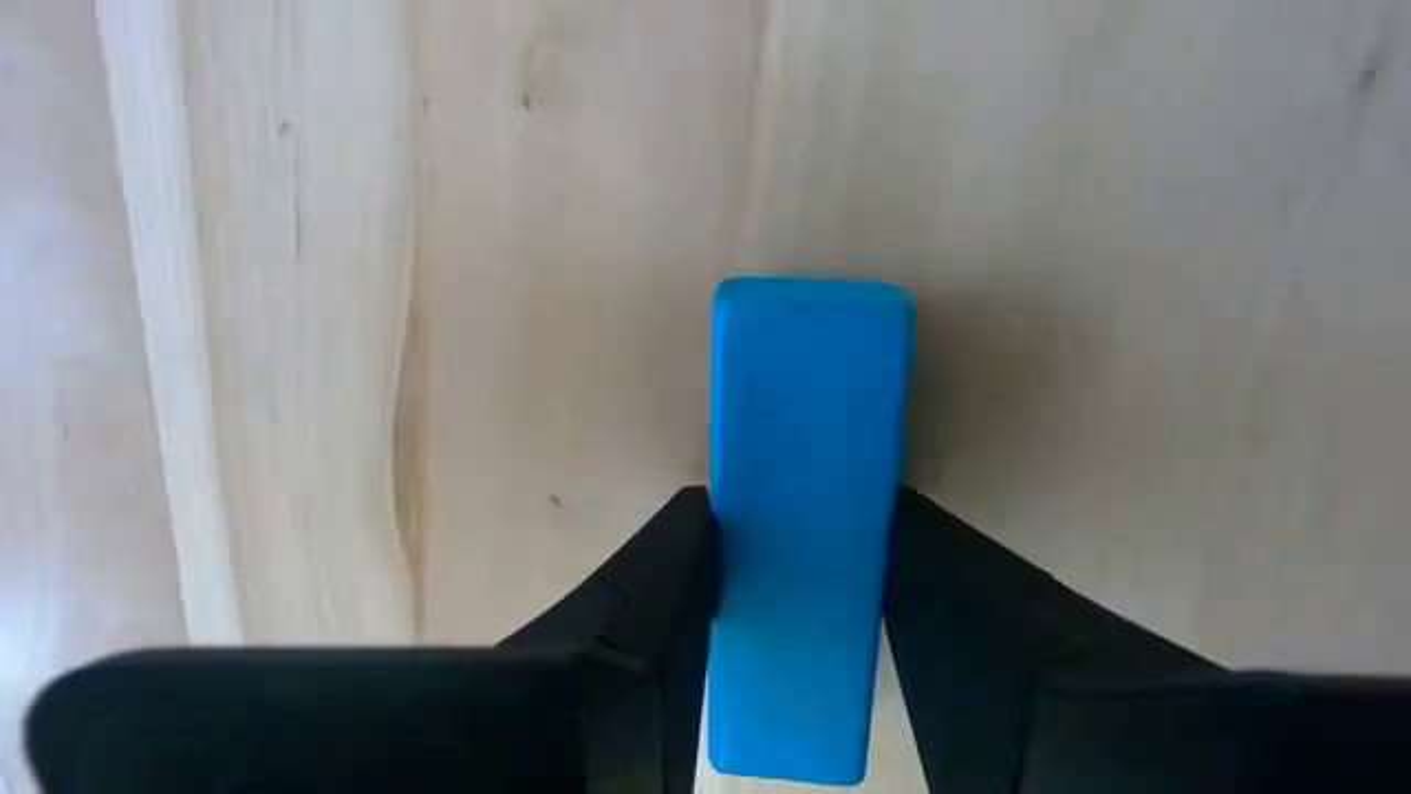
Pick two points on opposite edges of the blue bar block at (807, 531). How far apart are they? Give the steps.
True size ≈ 2.1 cm
Edges: (721, 528), (887, 534)
Apparent size = √((887 - 721)² + (534 - 528)²) = 166 px
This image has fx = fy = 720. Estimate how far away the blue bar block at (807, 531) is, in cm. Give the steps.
Depth = focal length × true size / apparent size = 720 × 2.1 / 166 = 9.1 cm
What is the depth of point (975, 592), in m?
0.071
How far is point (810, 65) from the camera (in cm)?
9.2
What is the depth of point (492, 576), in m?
0.121
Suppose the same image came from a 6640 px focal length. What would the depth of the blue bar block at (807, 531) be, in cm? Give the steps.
Depth = focal length × true size / apparent size = 6640 × 2.1 / 166 = 84.0 cm
